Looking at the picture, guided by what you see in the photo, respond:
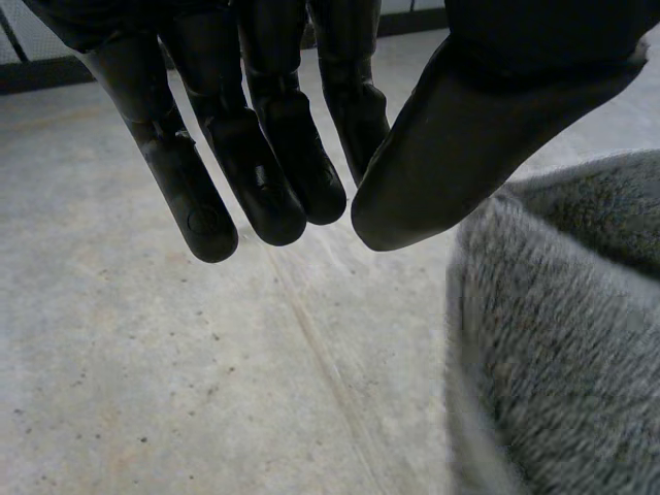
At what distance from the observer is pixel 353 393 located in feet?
1.910

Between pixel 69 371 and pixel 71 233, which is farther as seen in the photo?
pixel 71 233

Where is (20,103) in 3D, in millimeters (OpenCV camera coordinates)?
(-881, -418, 1137)

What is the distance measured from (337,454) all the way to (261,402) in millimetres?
126

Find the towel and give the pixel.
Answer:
(557, 339)

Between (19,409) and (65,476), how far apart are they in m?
0.132

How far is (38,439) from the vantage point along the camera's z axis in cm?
53.7

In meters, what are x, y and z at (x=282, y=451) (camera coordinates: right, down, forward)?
(-0.064, 0.261, 0.524)

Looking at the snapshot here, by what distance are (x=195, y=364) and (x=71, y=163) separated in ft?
2.176

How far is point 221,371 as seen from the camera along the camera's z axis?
60.0 centimetres

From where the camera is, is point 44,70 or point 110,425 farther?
point 44,70

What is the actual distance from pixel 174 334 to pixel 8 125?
0.875m

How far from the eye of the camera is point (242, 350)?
0.624 meters

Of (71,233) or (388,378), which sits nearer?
(388,378)

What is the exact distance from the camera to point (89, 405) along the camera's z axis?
56.7cm

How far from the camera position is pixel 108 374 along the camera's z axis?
1.963ft

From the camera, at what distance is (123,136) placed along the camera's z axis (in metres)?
1.034

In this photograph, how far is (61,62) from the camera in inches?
47.06
